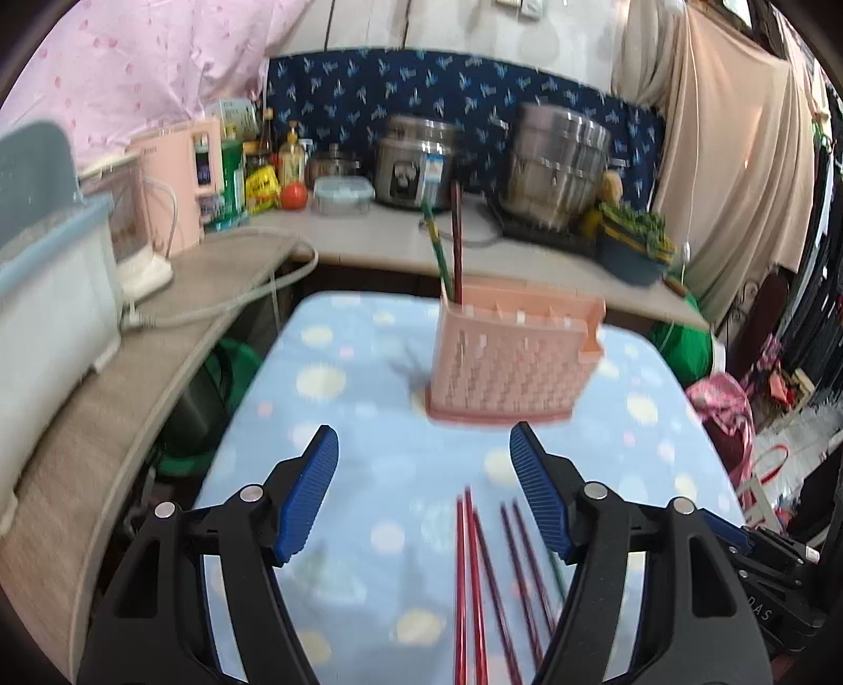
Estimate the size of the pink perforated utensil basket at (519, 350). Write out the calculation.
Real size ≈ 15.6 cm
Edges: (506, 423), (528, 285)
Apparent size = √((528 - 506)² + (423 - 285)²) = 140 px
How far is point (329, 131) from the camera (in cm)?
94.0
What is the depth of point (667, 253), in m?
0.63
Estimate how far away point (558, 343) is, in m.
0.29
